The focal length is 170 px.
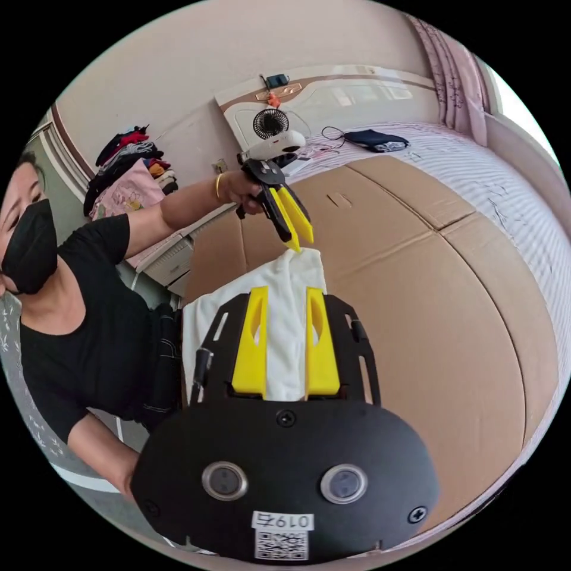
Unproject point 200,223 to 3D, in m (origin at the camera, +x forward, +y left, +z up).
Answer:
(1.278, 0.761, 0.585)

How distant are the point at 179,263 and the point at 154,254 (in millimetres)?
299

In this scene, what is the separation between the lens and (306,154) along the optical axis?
1.13 metres

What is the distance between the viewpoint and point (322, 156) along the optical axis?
1063 millimetres

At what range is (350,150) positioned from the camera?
103.0cm

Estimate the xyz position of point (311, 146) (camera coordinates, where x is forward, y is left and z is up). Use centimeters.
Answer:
(119.9, -22.3, 134.7)

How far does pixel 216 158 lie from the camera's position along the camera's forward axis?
1.42 meters

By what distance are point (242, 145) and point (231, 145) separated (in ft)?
0.71

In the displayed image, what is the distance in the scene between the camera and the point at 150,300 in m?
1.68

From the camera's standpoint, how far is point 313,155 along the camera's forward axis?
43.35 inches

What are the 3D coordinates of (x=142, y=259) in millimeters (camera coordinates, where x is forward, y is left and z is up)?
(1389, 1583, 339)

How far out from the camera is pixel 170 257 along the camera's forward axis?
1465 millimetres

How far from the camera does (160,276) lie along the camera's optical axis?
1616 millimetres

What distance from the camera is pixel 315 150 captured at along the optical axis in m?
1.14
